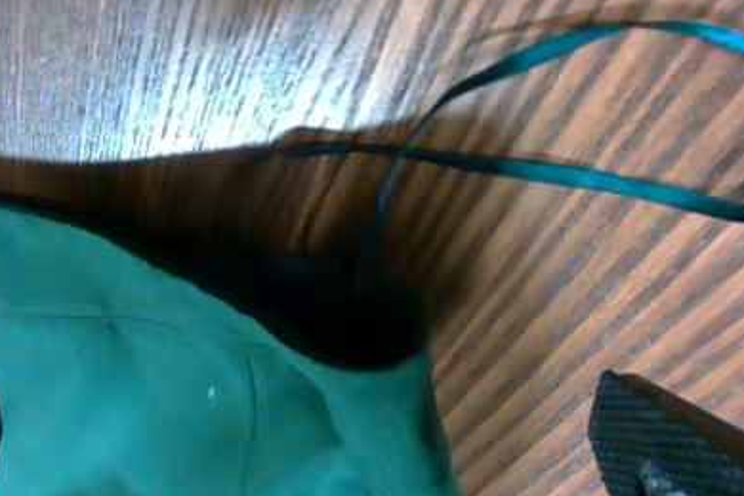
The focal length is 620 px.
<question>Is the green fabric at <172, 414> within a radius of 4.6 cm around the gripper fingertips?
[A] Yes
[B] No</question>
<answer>[B] No</answer>
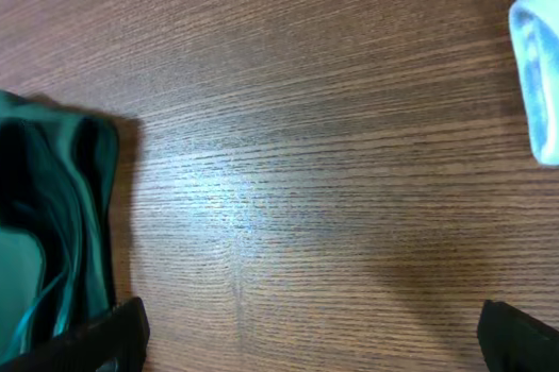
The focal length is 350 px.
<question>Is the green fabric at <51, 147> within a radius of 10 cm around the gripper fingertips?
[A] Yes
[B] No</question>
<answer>[B] No</answer>
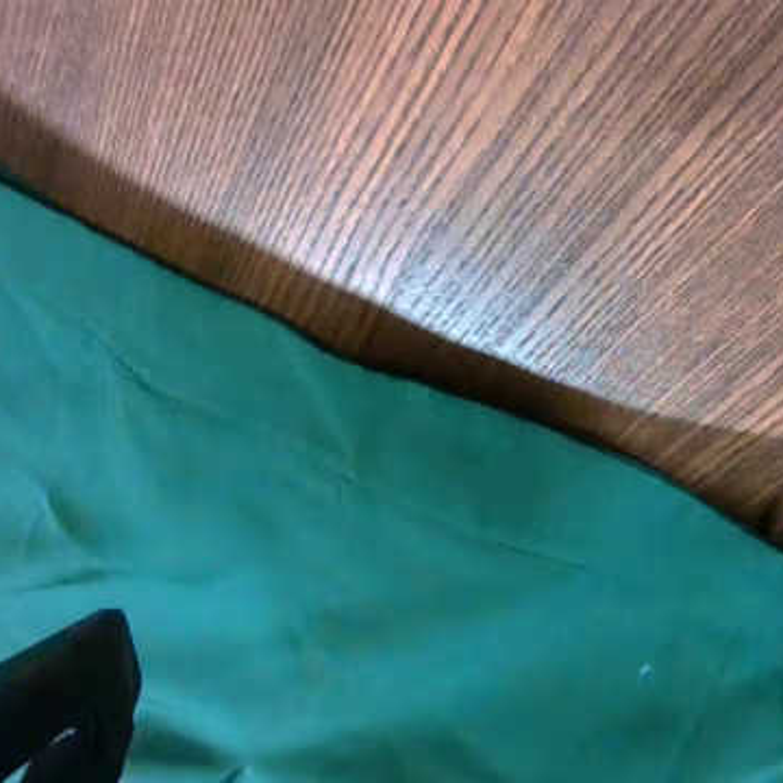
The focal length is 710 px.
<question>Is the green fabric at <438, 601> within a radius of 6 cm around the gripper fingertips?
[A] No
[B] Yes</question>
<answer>[A] No</answer>
